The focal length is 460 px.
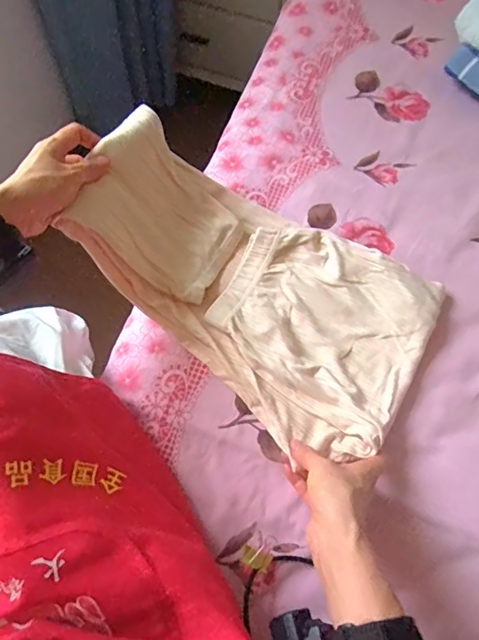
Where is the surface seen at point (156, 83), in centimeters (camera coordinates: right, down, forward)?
(-22.2, -62.9, 122.8)

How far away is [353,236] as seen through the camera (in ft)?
2.100

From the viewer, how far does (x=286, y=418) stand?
0.525 m

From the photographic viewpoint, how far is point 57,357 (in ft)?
1.722

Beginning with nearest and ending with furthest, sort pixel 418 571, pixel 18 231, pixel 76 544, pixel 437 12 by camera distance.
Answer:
1. pixel 76 544
2. pixel 18 231
3. pixel 418 571
4. pixel 437 12

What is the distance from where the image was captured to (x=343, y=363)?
55.9 cm

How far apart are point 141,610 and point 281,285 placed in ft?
1.219

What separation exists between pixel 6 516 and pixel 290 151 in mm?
575

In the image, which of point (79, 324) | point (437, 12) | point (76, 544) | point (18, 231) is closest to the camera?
point (76, 544)

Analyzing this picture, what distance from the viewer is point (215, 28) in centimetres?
117.2

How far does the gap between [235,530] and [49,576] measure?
0.697 ft

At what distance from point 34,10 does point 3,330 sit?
79.1 cm

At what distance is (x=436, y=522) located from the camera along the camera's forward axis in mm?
505

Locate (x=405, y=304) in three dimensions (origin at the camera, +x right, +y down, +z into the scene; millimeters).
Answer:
(208, -20, 577)

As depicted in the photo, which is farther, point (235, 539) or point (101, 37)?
point (101, 37)

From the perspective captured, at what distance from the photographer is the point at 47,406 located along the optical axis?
438 mm

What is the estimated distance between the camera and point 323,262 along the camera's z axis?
0.600 meters

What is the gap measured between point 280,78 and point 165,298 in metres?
0.429

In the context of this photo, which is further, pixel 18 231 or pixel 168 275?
pixel 168 275

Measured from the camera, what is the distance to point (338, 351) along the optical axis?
56.4 cm

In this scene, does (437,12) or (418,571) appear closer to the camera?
(418,571)

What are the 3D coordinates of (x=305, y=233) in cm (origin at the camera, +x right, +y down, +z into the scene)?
(8.6, -11.2, 59.7)

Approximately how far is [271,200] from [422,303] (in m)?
0.249
